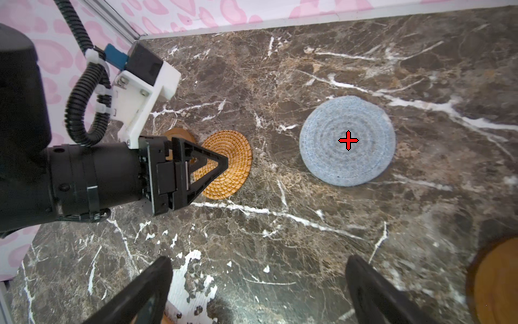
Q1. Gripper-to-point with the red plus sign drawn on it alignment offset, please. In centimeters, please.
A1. 11.1 cm right, 1.1 cm up.

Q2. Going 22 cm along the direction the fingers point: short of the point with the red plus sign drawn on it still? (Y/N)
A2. N.

